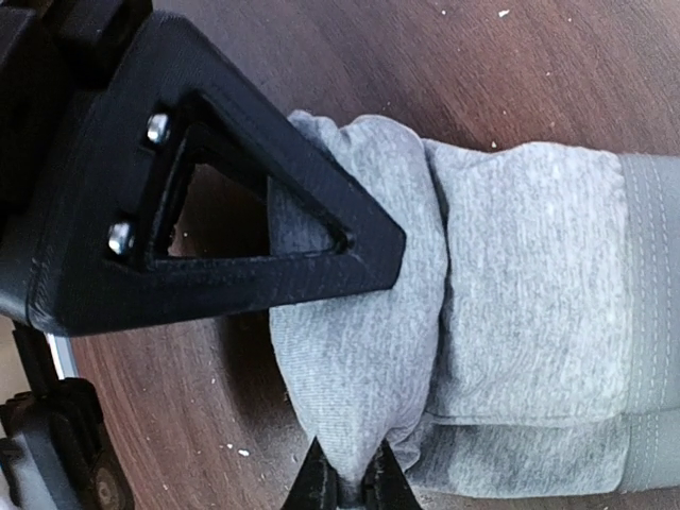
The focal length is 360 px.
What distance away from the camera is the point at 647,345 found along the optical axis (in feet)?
0.247

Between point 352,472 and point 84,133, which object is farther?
point 352,472

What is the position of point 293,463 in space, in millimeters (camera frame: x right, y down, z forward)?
(-19, 79, 118)

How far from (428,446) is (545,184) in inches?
3.36

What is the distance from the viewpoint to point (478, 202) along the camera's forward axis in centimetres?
9.5

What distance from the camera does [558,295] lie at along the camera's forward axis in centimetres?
8.5

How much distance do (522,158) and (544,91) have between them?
27 millimetres

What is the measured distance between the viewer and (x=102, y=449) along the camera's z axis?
78 millimetres

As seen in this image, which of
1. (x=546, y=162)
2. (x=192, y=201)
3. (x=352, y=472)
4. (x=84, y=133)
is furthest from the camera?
(x=192, y=201)

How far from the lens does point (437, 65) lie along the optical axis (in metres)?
0.107

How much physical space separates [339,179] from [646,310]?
0.094m

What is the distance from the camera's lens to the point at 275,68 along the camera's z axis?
13.0 centimetres

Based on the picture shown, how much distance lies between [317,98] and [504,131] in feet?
0.217

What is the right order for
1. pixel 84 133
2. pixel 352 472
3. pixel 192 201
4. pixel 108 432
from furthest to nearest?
1. pixel 108 432
2. pixel 192 201
3. pixel 352 472
4. pixel 84 133

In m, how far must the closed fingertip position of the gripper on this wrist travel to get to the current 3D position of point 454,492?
0.039

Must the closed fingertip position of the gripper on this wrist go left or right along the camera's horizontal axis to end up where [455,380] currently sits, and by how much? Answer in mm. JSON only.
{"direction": "right", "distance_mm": 29}

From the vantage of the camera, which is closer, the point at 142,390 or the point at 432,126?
the point at 432,126

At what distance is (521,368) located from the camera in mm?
87

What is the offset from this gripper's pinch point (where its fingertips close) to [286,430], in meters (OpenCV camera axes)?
(-0.023, 0.010, 0.027)

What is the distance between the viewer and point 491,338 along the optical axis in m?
0.091

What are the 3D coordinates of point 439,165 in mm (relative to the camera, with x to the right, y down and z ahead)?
(28, -26, 103)

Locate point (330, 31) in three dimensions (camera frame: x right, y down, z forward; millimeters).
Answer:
(-6, -86, 122)

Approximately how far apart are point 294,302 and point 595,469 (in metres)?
0.106

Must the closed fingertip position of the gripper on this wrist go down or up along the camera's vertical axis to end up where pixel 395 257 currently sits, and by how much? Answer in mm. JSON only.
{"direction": "up", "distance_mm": 53}

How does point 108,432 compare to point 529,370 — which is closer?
point 529,370

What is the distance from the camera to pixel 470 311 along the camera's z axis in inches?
3.65

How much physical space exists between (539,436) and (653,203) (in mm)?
77
